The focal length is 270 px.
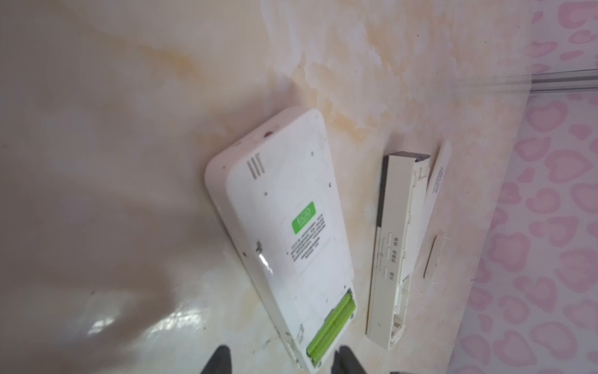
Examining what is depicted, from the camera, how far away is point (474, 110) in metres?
0.354

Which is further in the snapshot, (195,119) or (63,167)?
(195,119)

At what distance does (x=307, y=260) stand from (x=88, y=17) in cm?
11.0

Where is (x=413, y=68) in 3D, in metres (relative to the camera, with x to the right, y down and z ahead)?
(0.083, -0.080, 0.210)

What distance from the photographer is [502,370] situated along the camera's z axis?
0.635 metres

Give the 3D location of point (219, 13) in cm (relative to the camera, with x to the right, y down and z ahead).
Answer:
(-2.7, -5.5, 9.4)

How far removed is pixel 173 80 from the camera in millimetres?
86

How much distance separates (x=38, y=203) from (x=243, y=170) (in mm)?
55

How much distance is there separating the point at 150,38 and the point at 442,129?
273 mm

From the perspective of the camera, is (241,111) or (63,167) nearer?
(63,167)

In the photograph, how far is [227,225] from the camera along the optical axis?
4.02 inches

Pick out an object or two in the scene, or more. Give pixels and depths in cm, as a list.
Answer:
- face-down white remote (282, 200): 10.8 cm

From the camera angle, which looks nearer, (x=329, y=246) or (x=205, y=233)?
(x=205, y=233)

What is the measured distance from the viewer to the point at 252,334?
132 mm

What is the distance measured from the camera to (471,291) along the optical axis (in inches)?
27.72

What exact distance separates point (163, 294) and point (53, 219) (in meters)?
0.042

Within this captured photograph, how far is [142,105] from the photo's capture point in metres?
0.080

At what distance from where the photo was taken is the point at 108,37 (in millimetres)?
72
